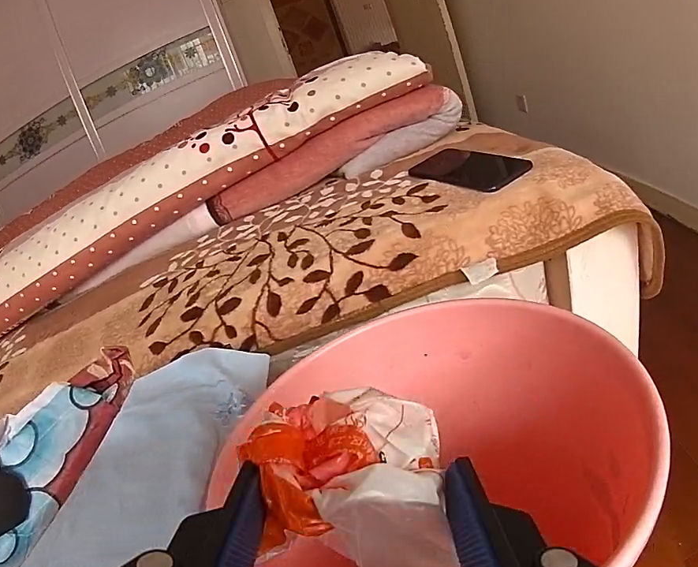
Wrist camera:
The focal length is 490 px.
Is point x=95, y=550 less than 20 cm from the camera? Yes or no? No.
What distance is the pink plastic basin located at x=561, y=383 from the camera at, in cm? Approx. 26.6 cm.
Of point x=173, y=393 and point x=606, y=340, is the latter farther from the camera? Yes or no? No.
